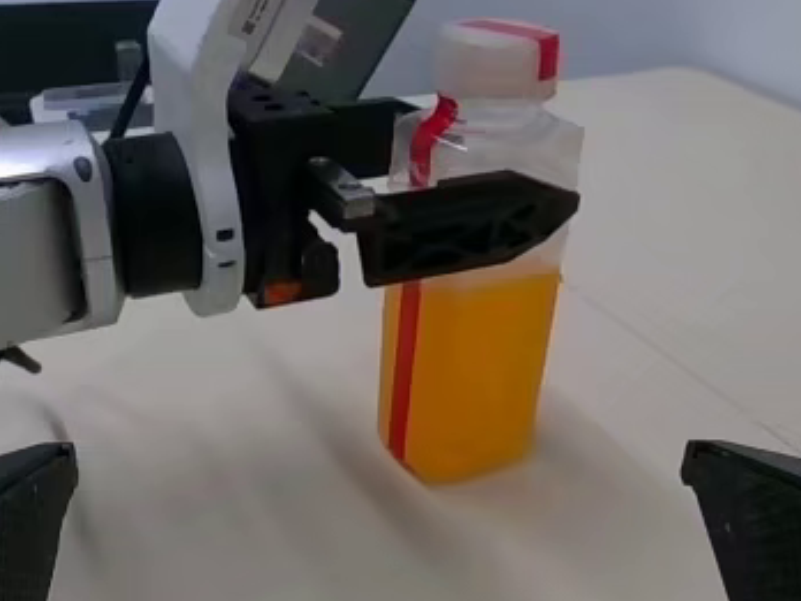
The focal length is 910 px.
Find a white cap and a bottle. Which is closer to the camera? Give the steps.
White cap: at (502, 61), depth ~ 27.5 cm
Bottle: at (468, 337), depth ~ 31.3 cm
Compare the depths: 27.5 < 31.3
Answer: white cap
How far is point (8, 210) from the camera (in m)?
0.238
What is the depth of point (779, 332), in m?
0.443
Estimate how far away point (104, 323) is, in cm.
27.4
